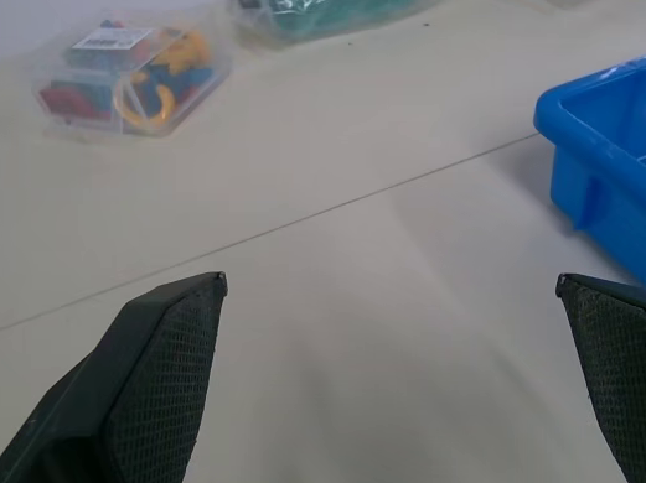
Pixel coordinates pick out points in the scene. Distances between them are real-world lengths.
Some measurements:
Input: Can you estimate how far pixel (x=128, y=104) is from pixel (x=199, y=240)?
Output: 14.5 cm
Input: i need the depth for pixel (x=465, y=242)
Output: 25.0 cm
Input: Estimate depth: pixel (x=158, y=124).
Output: 37.3 cm
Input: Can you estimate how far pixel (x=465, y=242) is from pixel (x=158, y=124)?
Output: 24.8 cm
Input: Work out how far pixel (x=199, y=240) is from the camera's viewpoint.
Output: 28.5 cm
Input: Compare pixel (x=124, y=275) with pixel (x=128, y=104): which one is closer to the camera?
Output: pixel (x=124, y=275)
